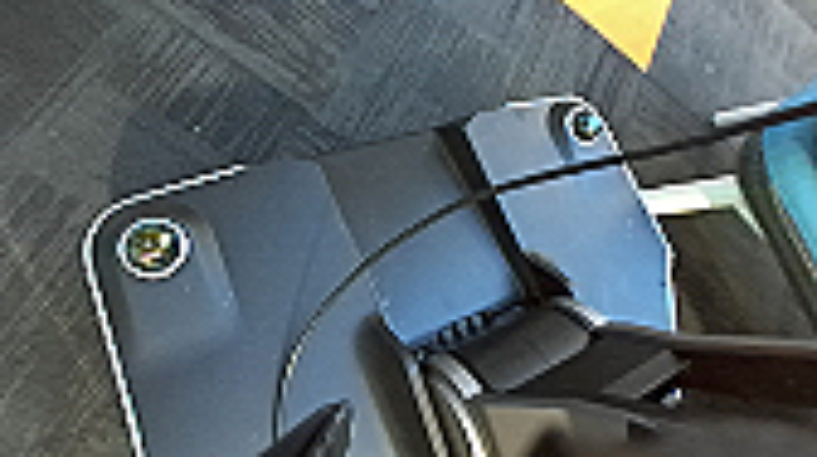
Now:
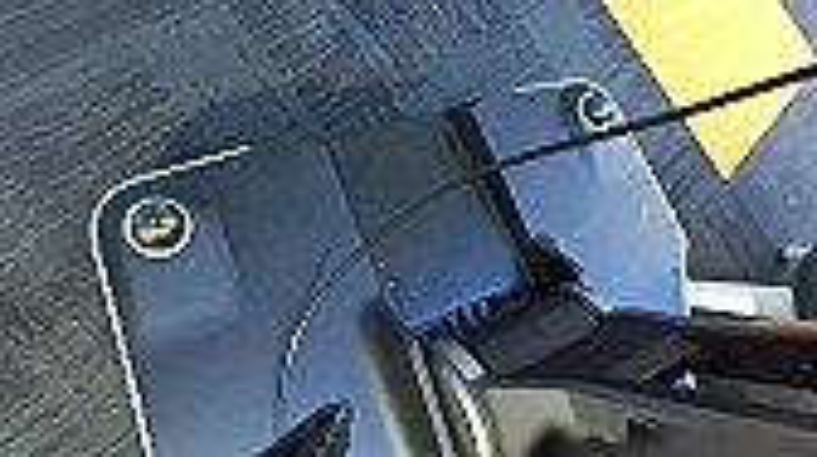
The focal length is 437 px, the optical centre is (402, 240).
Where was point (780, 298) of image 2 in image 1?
[728, 190]
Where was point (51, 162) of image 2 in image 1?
out of view
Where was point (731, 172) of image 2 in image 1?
[649, 63]
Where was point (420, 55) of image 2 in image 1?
[321, 61]
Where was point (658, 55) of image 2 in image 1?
out of view
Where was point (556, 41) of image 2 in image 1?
out of view
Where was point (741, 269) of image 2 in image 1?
[682, 153]
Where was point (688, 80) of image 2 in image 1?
out of view
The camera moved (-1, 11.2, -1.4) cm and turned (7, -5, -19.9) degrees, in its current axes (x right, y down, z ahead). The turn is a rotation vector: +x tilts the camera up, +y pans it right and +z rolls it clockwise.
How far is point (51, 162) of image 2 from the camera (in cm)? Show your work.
Same point in image 1: out of view, so can't triangulate
Depth ≈ 60.4 cm
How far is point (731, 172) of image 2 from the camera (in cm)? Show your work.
Same point in image 1: (649, 63)
Lens distortion: small
With the camera's turn undone = (649, 63) rotated by (-7, 5, 19.9) degrees = (732, 215)
Disparity in y = 215 - 172 = 43 px
Pixels from centre = 215 - 240 = -25 px
Depth = (focal length * move down - pixels from centre * move ahead) / disparity = (437 * 11.2 - (-25) * (-1.4)) / 43 = (4894.4 - 35) / 43 = 4859.4 / 43 = 113.0 cm
